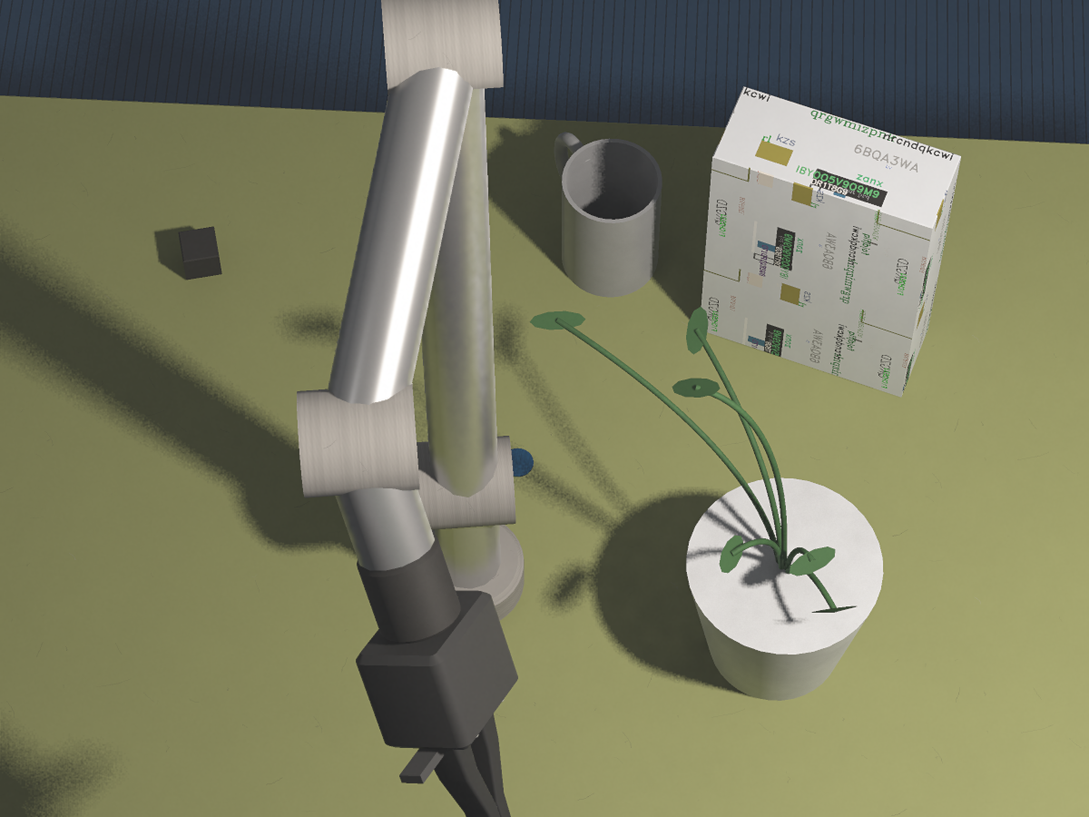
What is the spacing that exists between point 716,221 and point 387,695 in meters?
0.559

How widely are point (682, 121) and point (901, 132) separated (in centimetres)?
23.3

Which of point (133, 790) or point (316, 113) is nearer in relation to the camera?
point (133, 790)

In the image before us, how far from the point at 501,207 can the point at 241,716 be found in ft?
1.452

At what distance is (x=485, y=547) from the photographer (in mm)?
2266

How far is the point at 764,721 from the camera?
230.0cm

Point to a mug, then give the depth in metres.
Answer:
(608,214), 2.491 metres

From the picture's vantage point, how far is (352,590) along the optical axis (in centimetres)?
234.8

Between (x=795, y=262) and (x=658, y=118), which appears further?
(x=658, y=118)

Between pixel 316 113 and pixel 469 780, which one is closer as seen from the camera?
pixel 469 780

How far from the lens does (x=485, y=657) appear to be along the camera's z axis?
6.219 ft

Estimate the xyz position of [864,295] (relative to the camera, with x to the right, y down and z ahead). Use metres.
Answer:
(0.219, -0.077, 2.324)

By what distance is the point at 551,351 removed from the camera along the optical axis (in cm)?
244.0

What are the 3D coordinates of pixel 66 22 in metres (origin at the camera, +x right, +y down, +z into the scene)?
(-0.518, -0.419, 3.686)

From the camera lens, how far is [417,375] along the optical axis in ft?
7.976

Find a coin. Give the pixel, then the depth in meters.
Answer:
[521, 462], 2.394 meters

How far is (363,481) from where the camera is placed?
182.1 centimetres

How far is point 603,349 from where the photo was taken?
216.2cm
